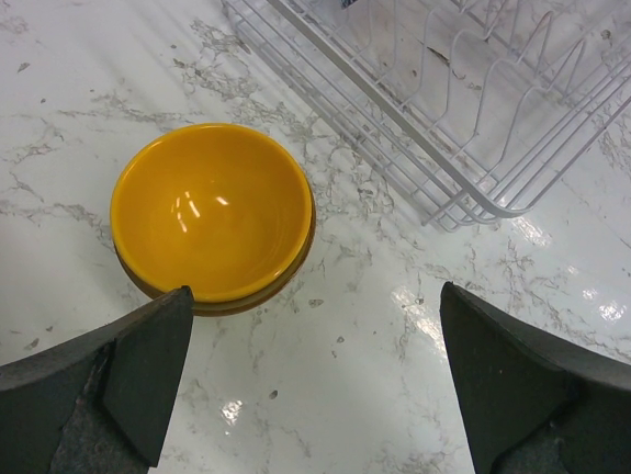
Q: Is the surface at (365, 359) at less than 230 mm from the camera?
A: no
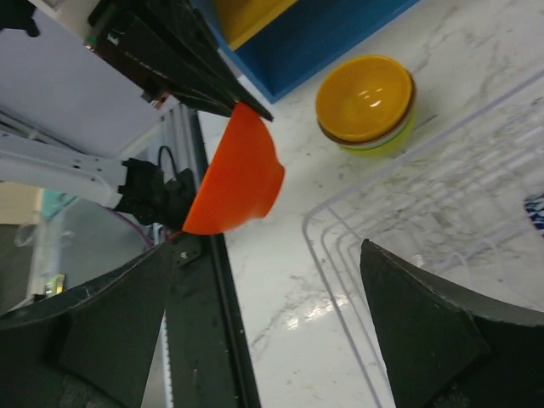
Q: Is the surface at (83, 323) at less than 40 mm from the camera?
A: no
